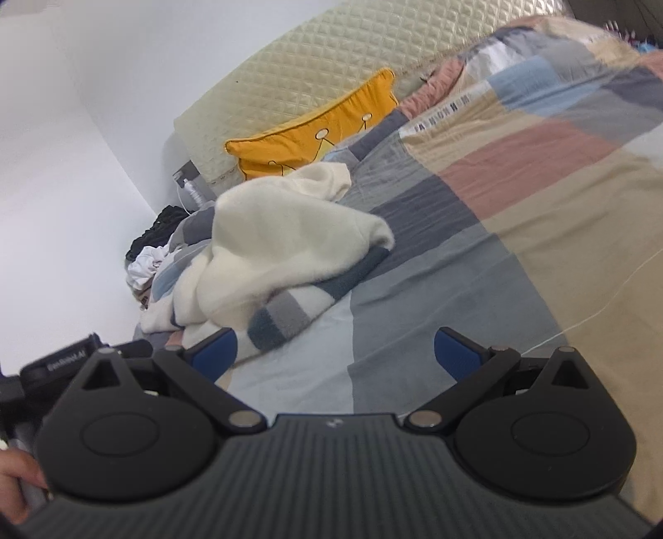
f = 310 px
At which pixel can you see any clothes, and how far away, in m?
(158, 241), 1.26 m

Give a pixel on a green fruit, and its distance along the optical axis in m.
not in the image

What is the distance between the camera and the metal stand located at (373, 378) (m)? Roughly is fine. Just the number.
not in the image

